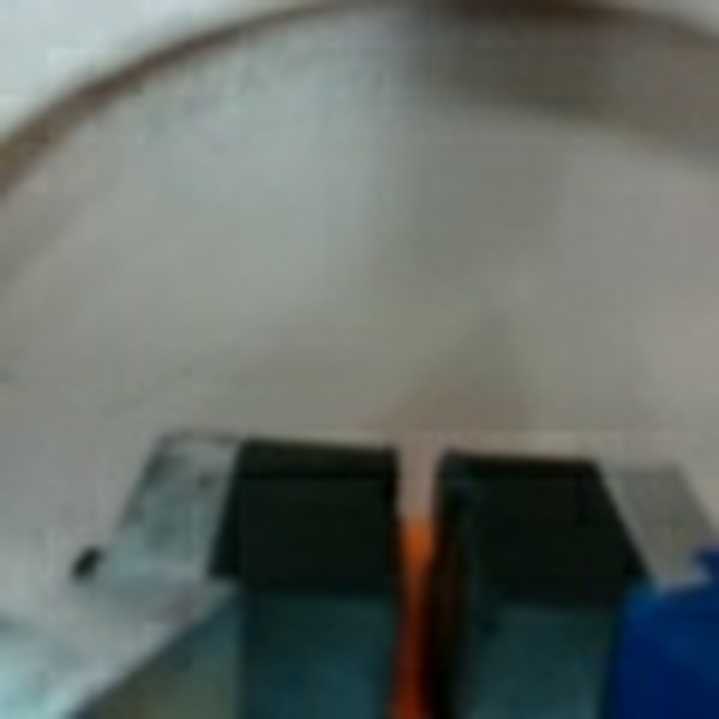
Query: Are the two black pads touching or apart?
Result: Slightly apart
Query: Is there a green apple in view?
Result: No, there isn't
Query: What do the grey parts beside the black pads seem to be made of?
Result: They seem to be made of metal.
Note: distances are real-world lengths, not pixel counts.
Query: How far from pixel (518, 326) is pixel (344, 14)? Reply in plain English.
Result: Roughly 3.0 cm in a straight line.
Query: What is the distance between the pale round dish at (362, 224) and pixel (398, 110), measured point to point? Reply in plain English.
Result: Roughly 1.0 cm in a straight line.
